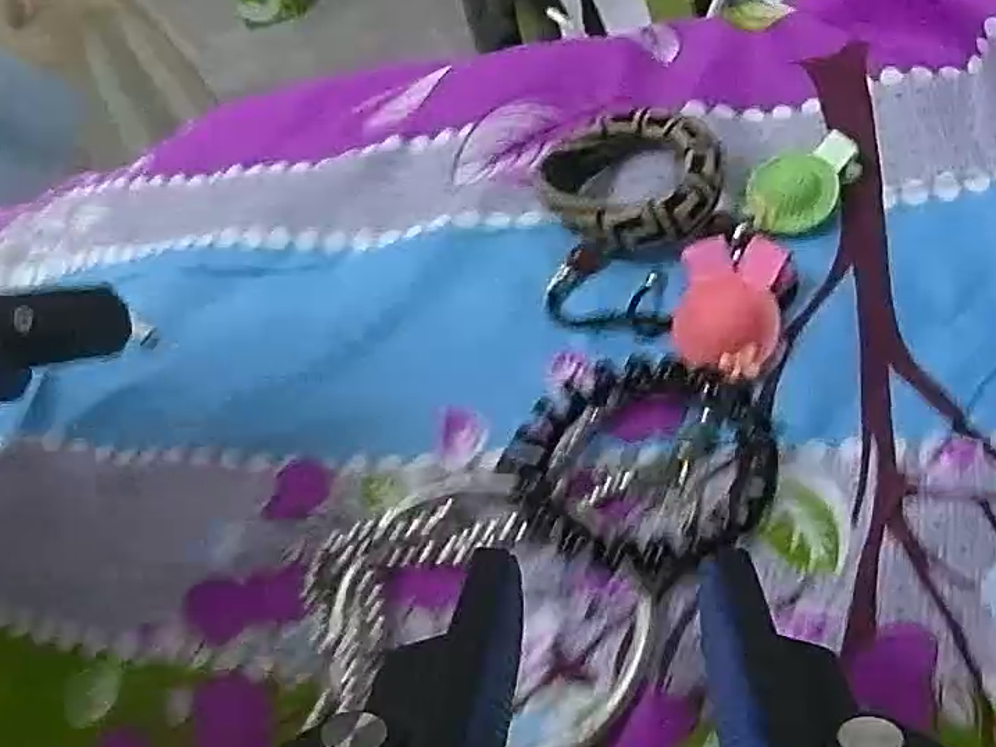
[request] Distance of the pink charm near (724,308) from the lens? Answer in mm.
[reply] The depth is 192 millimeters.
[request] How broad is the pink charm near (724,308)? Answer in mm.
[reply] 24 millimeters or so.
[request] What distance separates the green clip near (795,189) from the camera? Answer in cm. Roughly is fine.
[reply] The green clip near (795,189) sits about 22 centimeters away.
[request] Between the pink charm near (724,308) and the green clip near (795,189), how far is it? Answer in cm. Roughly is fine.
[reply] ~5 centimeters
